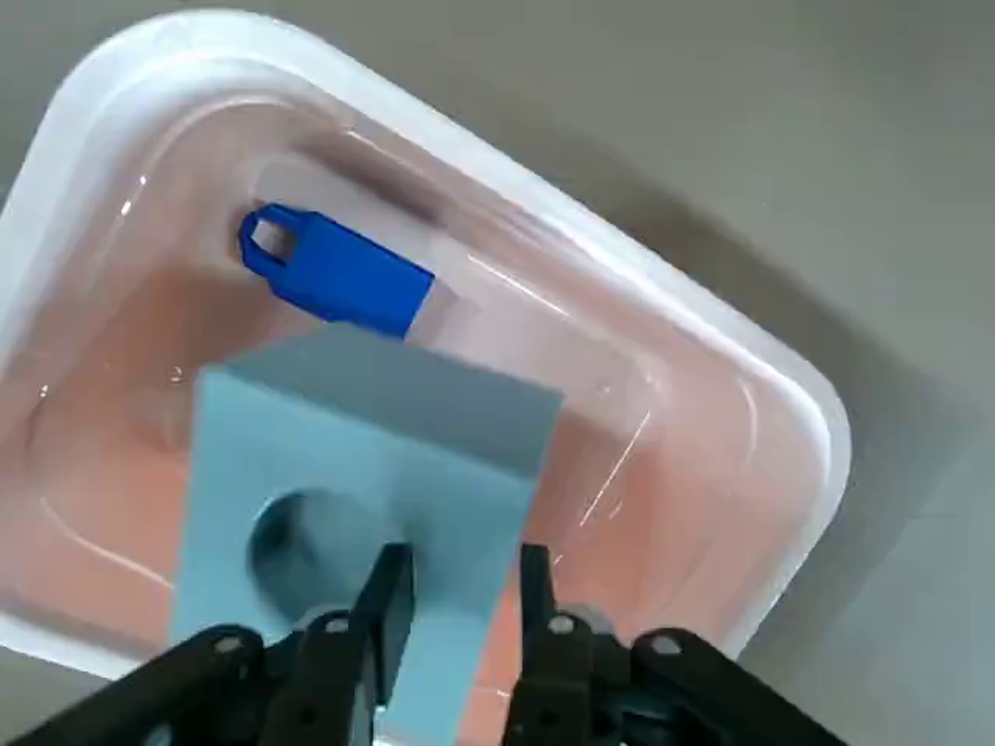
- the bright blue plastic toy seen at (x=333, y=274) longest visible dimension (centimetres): 10.2
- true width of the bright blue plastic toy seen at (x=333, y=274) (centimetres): 4.9
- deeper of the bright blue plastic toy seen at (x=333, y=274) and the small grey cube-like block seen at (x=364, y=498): bright blue plastic toy
